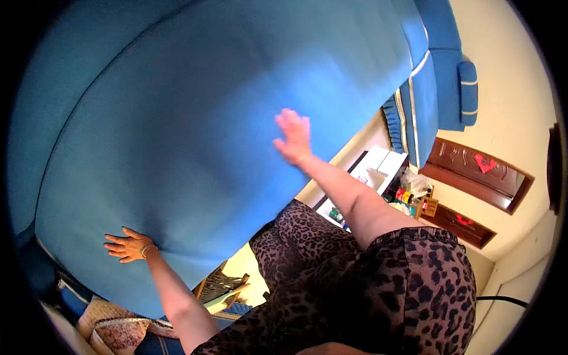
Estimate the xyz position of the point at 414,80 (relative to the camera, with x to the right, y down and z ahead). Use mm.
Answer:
(963, -649, 978)

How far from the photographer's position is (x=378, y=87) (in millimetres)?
697

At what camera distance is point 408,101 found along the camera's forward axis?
1129 millimetres

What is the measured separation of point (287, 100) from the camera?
50.7cm

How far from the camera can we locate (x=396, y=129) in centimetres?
146.6

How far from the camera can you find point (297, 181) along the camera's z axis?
574 mm

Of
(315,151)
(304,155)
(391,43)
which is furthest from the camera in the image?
(391,43)

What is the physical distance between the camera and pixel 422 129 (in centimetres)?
125.3

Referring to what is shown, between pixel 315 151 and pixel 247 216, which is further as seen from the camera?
pixel 315 151

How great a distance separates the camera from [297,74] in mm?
500

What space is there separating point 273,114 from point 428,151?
1.91m

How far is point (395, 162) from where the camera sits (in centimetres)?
117.3

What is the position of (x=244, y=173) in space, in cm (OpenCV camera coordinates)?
(-10.9, 1.4, 48.2)

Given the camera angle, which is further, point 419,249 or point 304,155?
point 304,155

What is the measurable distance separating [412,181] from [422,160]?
1.878ft

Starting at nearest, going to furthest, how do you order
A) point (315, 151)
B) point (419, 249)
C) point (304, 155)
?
point (419, 249), point (304, 155), point (315, 151)

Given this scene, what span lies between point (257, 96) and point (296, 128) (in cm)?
14.7

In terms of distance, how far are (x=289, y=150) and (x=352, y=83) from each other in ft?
1.26

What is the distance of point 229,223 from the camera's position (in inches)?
20.01

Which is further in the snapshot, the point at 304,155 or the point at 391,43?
the point at 391,43

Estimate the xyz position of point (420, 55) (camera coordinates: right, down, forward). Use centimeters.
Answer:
(111.7, -92.9, 95.9)

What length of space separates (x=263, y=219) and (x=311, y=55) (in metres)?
0.55

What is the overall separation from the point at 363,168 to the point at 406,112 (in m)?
0.64
